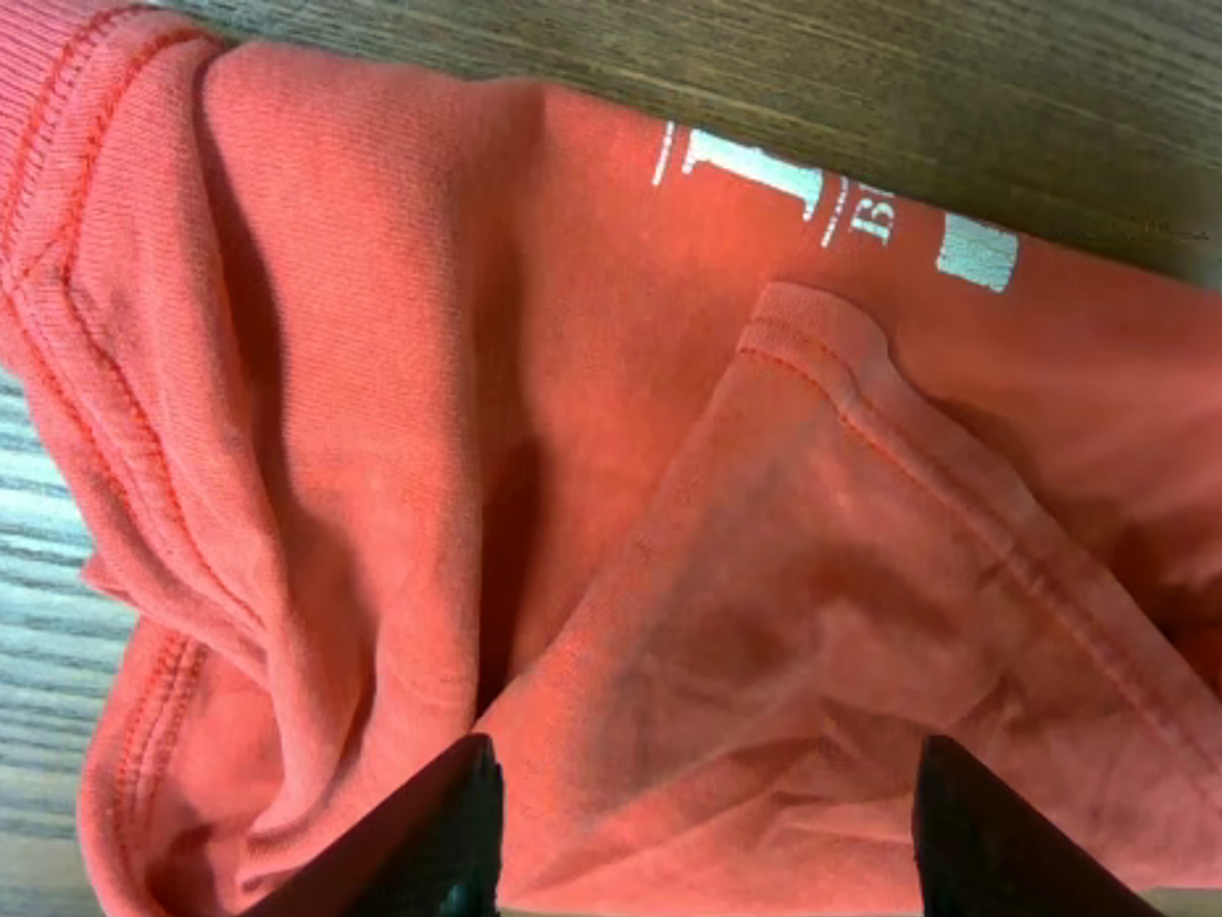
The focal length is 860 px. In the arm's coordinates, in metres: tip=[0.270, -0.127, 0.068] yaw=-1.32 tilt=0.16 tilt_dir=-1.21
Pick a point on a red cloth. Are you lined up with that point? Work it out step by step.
Red cloth: at (604, 446)
Going straight down, the gripper lands at: (661, 543)
Offset right in the image ≈ -0.008 m
Offset up in the image ≈ 0.011 m
Image right, in the arm's axes = (cos(yaw), sin(yaw)) = (cos(-1.32), sin(-1.32)) = (0.248, -0.969)
Image up, in the arm's axes = (-sin(yaw), cos(yaw)) = (0.969, 0.248)
Move = offset right · image right + offset up · image up = -0.008 · (0.248, -0.969) + 0.011 · (0.969, 0.248) = (0.009, 0.010) m
Target = tip + move = (0.270, -0.127) + (0.009, 0.010) = (0.279, -0.117) m
Distance to move = √(0.009² + 0.010²) = 0.013 m
Lined up (within 0.02 m)? 0.013 < 0.02, so yes
